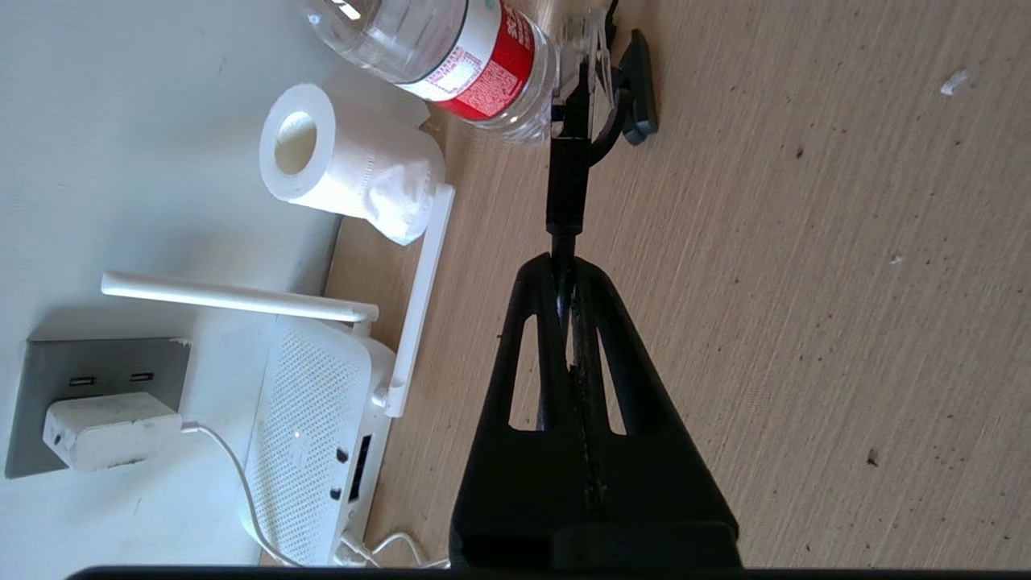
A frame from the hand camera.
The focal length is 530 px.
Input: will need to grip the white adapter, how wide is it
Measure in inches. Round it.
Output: Around 2 in, I'd say.
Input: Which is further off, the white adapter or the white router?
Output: It's the white router.
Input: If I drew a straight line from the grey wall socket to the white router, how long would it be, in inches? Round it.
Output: roughly 7 in
